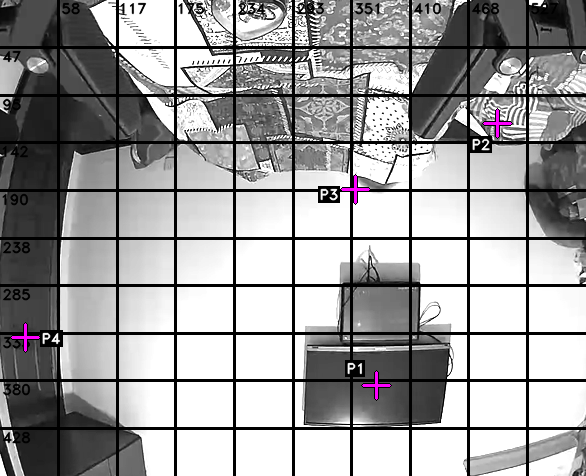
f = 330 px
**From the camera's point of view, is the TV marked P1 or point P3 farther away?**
Point P3.

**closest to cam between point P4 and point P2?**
Point P2.

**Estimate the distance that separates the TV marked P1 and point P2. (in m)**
About 1.27 m.

